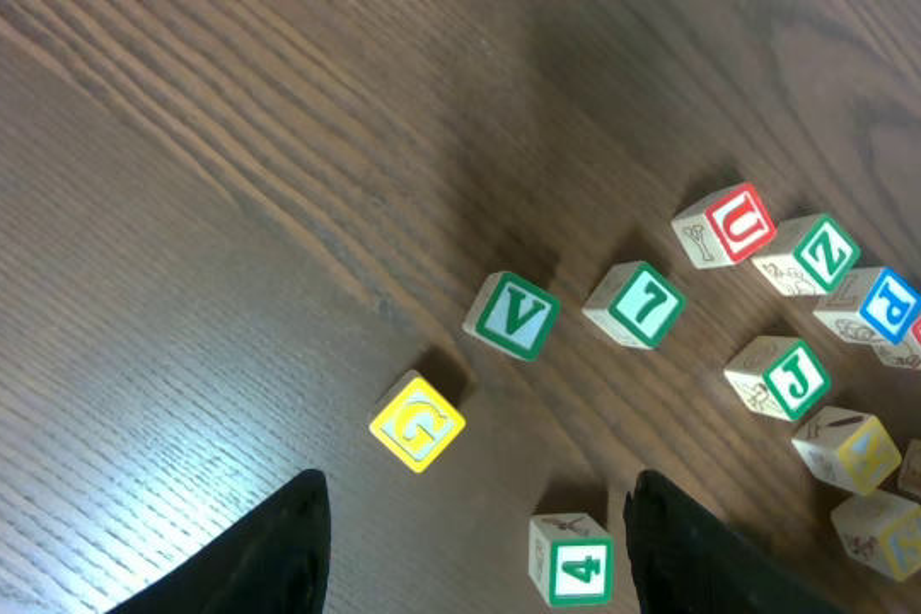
**Question:** Where does the yellow cube at (420, 423) sit, left or right, with respect to the gripper?
**Answer:** left

**Question:** Along the approach vector, what's the offset from the TCP to the yellow cube at (420, 423) in cm?
**Answer:** 11.5 centimetres

**Question:** Say how far the tool tip is from the green-edged cube at (514, 312). In cm, please.
**Answer:** 14.9 centimetres

